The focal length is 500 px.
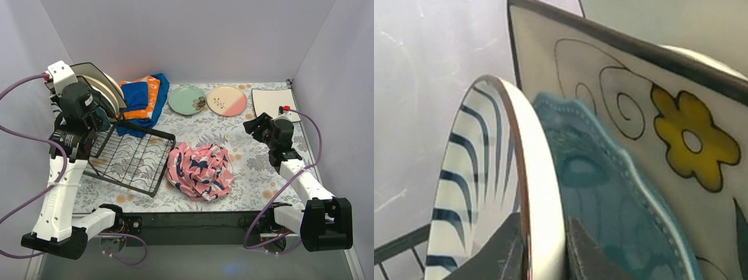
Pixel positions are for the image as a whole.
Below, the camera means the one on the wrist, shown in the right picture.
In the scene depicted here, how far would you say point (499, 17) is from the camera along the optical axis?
45.1cm

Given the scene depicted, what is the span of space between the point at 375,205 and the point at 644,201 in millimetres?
333

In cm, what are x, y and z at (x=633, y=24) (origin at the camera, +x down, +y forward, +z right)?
(-6.5, 28.4, 4.0)

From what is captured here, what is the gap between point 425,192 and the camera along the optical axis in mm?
505

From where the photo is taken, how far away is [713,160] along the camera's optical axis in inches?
7.71

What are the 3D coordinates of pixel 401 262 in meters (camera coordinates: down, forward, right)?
(0.135, 0.534, -0.175)

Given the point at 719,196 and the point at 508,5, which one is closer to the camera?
the point at 719,196

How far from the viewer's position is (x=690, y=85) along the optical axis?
0.184 metres

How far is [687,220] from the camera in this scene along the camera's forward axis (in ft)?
0.742

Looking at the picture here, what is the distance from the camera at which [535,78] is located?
305 mm

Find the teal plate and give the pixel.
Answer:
(597, 186)

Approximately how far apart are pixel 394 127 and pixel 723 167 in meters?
0.307

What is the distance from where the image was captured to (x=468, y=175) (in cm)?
25.1

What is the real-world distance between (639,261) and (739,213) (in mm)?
45

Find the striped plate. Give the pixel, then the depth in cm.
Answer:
[477, 175], 24.3 cm

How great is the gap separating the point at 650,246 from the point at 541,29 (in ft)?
0.445

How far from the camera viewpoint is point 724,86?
6.59 inches

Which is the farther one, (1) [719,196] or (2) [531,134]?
(1) [719,196]

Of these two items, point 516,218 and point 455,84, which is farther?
point 455,84
